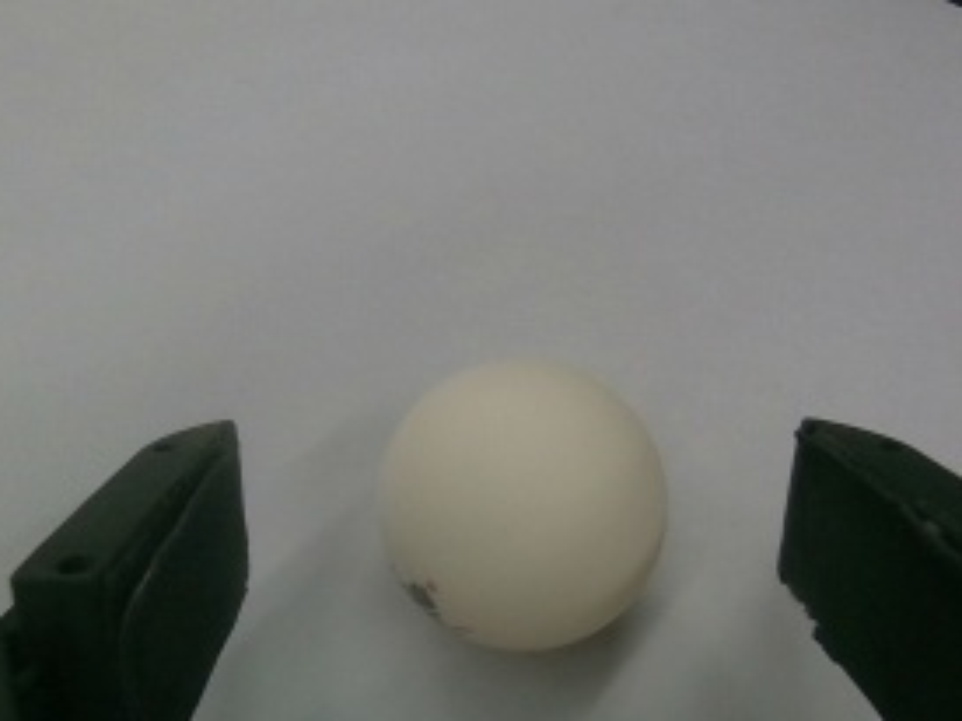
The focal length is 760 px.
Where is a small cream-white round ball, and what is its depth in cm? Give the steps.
Location: (526, 509)
Opposite edges: (522, 362), (522, 649)
Apparent size = 649 - 362 = 287 px
Physical size ≈ 3.7 cm
Depth = focal length × physical size / apparent size = 760 × 3.7 / 287 = 9.8 cm
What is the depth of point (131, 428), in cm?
13.2
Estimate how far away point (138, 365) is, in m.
0.140
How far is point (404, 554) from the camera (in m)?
0.097
